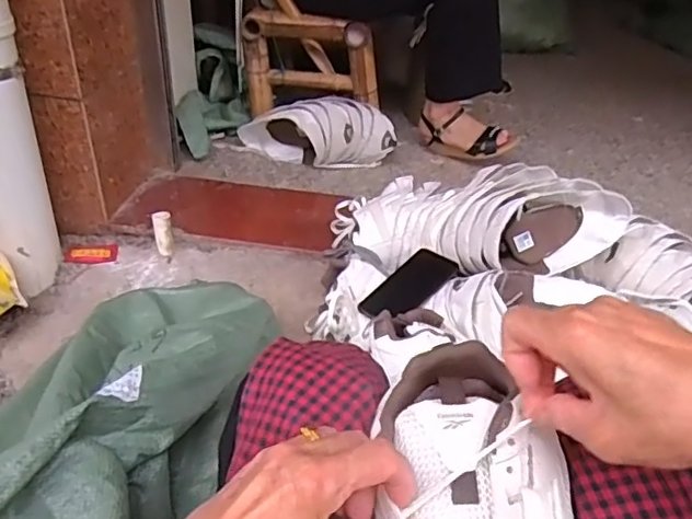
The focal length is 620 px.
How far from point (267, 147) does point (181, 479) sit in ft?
3.047

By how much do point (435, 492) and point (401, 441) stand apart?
0.121ft

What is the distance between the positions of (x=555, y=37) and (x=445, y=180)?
954mm

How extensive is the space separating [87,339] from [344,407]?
502mm

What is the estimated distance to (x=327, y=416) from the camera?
407mm

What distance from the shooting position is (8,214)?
1028 mm

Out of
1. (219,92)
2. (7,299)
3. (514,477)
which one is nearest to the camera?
(514,477)

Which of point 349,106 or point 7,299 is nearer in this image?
point 7,299

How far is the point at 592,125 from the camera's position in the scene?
5.397ft

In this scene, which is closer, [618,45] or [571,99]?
[571,99]

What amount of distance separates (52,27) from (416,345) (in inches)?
29.13

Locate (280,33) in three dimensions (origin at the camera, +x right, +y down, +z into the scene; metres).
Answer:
(-0.140, -0.486, 1.340)

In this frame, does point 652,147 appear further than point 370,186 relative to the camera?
Yes

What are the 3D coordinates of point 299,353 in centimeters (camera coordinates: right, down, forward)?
(-3.4, 6.8, 45.6)

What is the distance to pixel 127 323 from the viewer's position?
857 mm

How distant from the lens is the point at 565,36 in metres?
2.030

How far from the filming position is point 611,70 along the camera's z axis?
6.419 feet

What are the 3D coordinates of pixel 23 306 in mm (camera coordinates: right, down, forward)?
(-536, 77, 1036)

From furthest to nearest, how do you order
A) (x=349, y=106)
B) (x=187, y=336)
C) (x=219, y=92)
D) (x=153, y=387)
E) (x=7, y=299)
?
(x=219, y=92)
(x=349, y=106)
(x=7, y=299)
(x=187, y=336)
(x=153, y=387)

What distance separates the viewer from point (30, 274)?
1073 mm

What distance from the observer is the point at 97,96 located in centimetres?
109.3

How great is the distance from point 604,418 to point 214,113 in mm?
1369

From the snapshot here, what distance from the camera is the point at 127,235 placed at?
1167 mm
